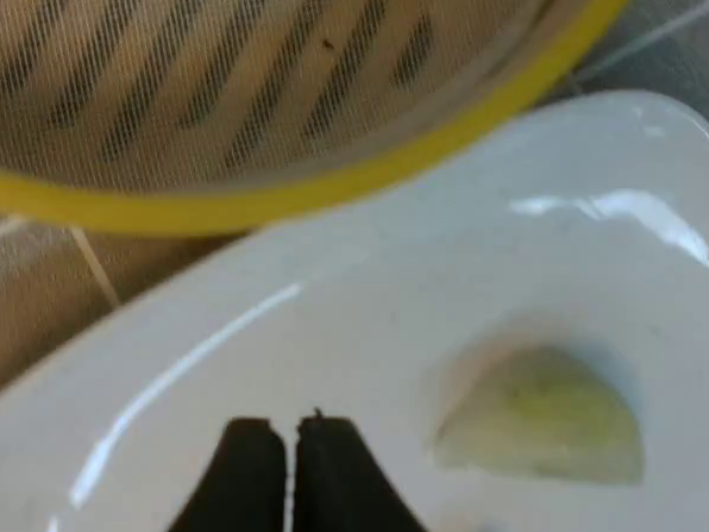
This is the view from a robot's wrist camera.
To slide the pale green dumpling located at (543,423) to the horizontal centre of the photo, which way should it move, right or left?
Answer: left
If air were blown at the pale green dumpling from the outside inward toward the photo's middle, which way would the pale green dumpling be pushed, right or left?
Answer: left
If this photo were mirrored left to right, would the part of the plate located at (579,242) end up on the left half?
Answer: yes
